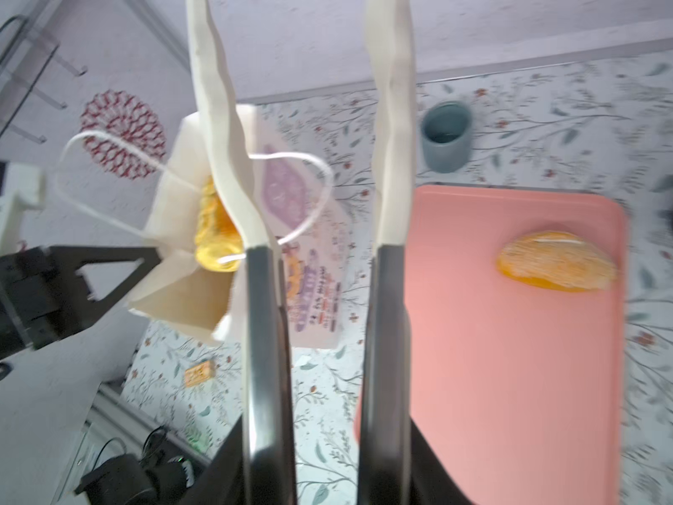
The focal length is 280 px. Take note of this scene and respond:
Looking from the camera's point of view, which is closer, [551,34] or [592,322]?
[592,322]

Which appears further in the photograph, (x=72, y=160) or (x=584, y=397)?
(x=72, y=160)

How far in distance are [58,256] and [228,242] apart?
0.130 metres

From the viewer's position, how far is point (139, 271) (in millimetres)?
263

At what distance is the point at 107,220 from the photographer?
0.585 metres

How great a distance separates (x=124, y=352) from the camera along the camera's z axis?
655 millimetres

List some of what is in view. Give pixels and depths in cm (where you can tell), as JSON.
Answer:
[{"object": "grey cup", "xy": [446, 136]}, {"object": "pink tray", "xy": [493, 349], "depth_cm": 36.9}]

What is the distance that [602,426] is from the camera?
1.023ft

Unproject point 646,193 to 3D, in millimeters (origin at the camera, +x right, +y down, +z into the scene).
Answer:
(385, -69, 365)

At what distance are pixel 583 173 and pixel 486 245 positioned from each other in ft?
0.514

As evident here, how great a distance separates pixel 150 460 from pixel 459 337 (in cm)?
55.0

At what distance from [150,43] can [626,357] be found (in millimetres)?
972

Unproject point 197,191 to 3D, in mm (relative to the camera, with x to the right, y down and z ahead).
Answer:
(-165, -68, 325)

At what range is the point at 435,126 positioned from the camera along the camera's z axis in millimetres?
451

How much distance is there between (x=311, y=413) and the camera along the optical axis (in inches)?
16.96

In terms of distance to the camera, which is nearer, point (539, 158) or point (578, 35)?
point (539, 158)

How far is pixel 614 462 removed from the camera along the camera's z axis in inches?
11.79

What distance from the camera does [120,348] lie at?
647mm
